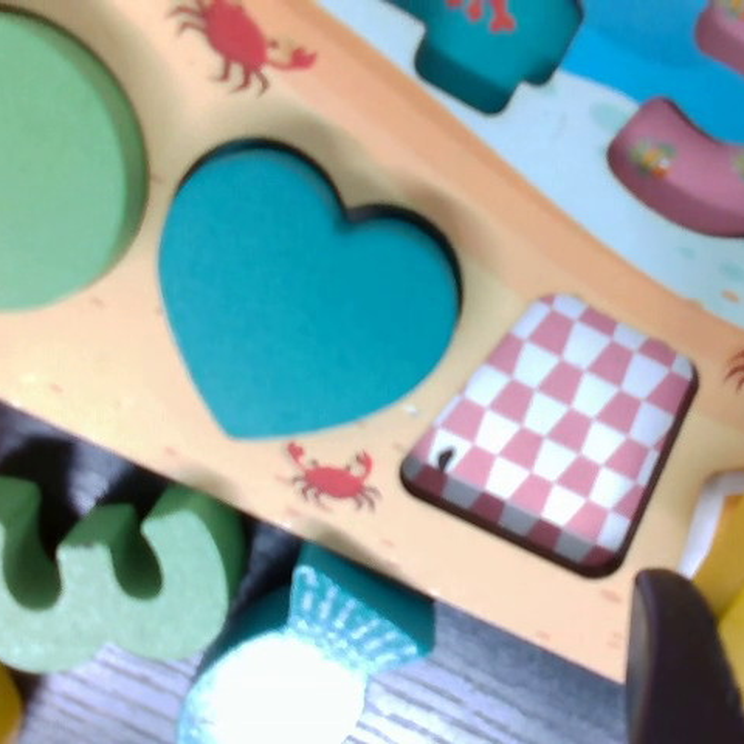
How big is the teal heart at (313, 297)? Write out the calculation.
Real span ≈ 3.5 cm
Edge pixels: (266, 145), (352, 420)
Span in the image = √((352 - 266)² + (420 - 145)²) = 288 px
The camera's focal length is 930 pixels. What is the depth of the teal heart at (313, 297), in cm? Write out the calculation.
Depth = focal length × real span / span in the image = 930 × 3.5 / 288 = 11.3 cm
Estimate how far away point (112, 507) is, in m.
0.136
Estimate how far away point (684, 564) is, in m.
0.132
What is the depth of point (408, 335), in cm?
11.5
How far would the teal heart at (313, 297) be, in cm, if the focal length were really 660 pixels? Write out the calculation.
Depth = focal length × real span / span in the image = 660 × 3.5 / 288 = 8.0 cm
